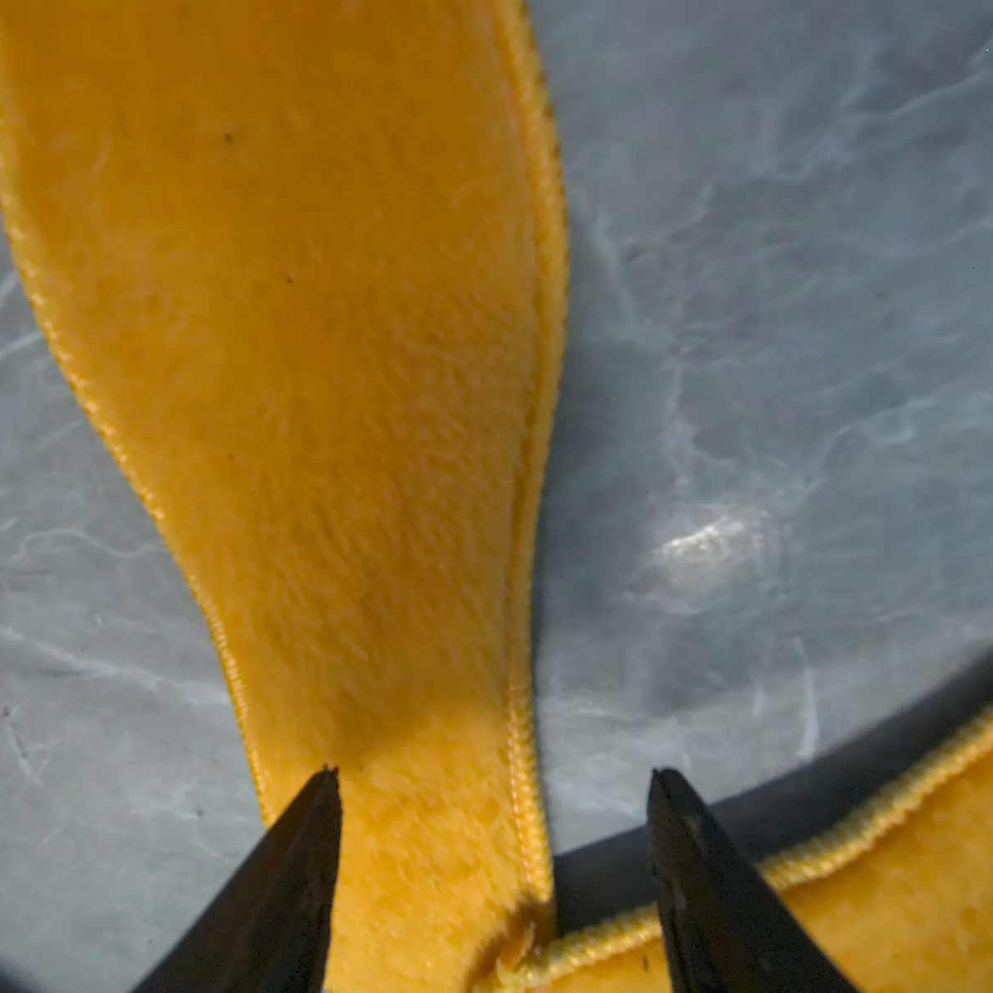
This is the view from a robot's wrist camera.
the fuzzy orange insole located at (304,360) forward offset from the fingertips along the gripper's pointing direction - 0.026 m
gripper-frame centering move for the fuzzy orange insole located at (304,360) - Left by 0.032 m, then up by 0.065 m
